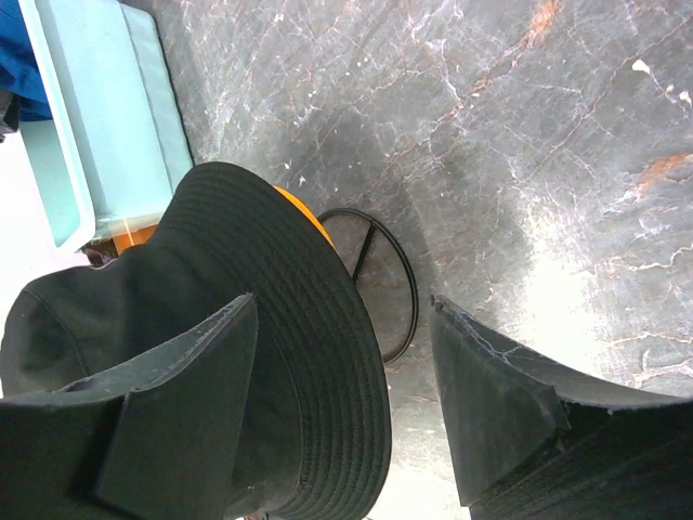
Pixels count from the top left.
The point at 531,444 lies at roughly 0.069 metres from the camera.
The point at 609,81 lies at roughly 0.210 metres from the camera.
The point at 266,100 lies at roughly 0.406 metres from the camera.
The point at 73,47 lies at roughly 0.442 metres from the camera.
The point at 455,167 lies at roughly 0.281 metres from the camera.
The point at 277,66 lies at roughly 0.385 metres from the camera.
